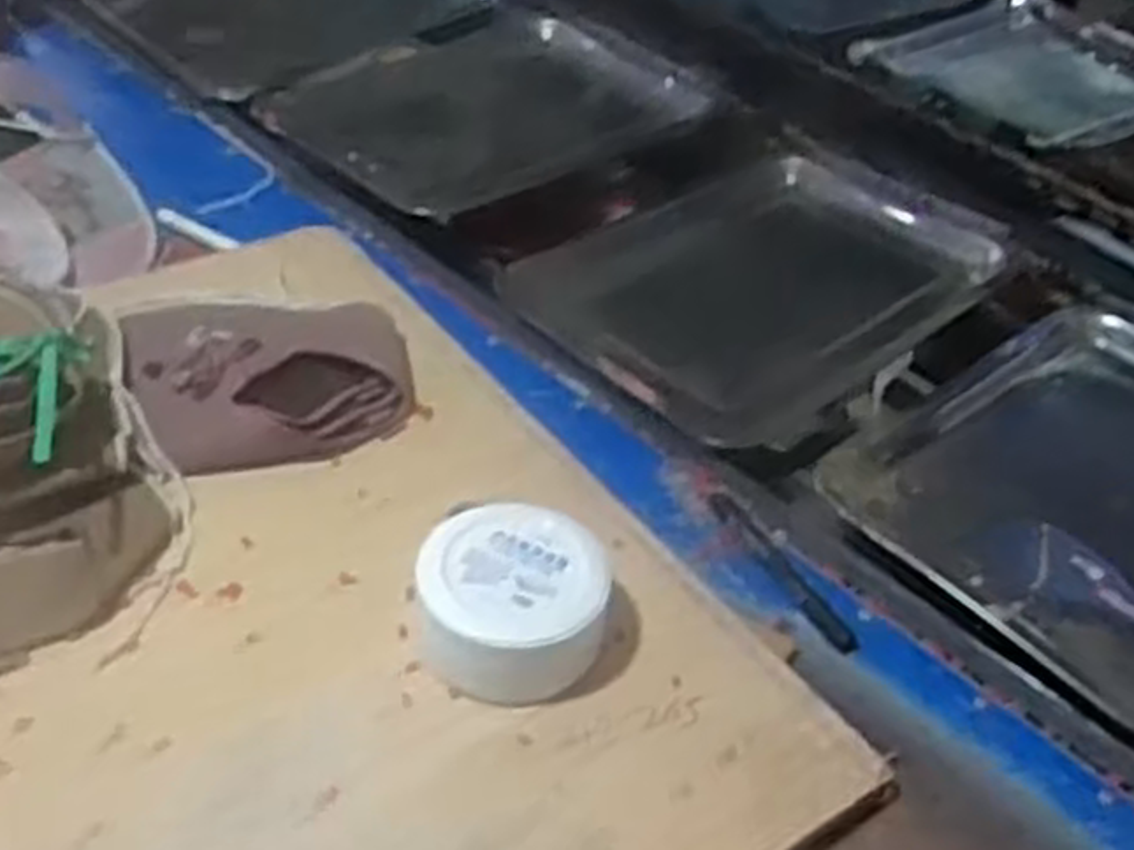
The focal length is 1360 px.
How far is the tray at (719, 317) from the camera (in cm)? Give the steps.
Edges: (496, 288), (1004, 248)
True span ≈ 39.0 cm
Span in the image = sqrt((1004 - 496)^2 + (288 - 248)^2) = 510 px
Depth = focal length * true span / span in the image = 1360 * 39.0 / 510 = 104.0 cm
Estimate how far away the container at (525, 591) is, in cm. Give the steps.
Edges: (512, 502), (512, 704)
True span ≈ 11.0 cm
Span in the image = 704 - 502 = 202 px
Depth = focal length * true span / span in the image = 1360 * 11.0 / 202 = 74.1 cm
